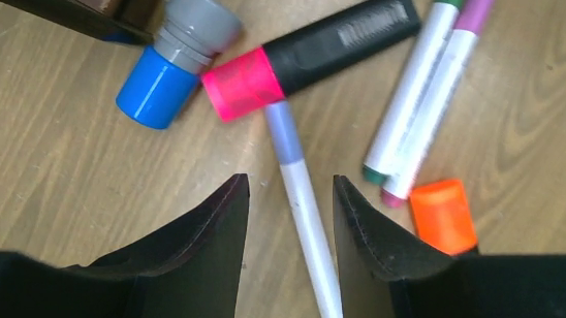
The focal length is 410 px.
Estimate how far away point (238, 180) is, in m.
0.137
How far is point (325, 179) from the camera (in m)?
0.209
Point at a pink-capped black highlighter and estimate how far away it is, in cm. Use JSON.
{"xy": [316, 57], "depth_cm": 18.7}
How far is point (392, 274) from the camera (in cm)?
6.3
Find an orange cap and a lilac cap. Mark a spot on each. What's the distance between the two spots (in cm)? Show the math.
Orange cap: pixel (442, 214), depth ≈ 19.5 cm
Lilac cap: pixel (284, 134), depth ≈ 19.8 cm
Difference in the image plane ≈ 8.5 cm
Depth difference = 19.8 - 19.5 = 0.3 cm
Total distance = sqrt(difference in the image plane^2 + depth difference^2) = sqrt(8.5^2 + 0.3^2) = 8.5 cm
